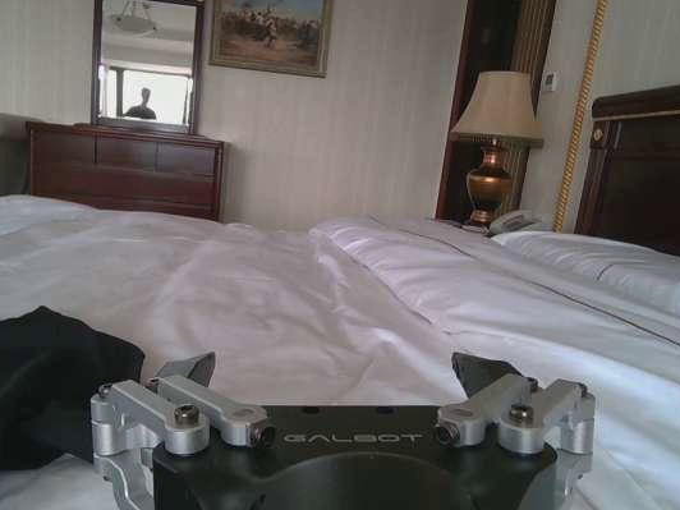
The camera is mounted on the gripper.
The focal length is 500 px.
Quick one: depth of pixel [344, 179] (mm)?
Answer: 3628 mm
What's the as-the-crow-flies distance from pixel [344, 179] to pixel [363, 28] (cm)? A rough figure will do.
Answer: 104 cm
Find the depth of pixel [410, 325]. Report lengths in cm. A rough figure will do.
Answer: 78 cm
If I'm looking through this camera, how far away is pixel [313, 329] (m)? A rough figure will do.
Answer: 0.72 m
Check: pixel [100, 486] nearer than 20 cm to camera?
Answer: no
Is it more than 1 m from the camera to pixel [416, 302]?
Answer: no
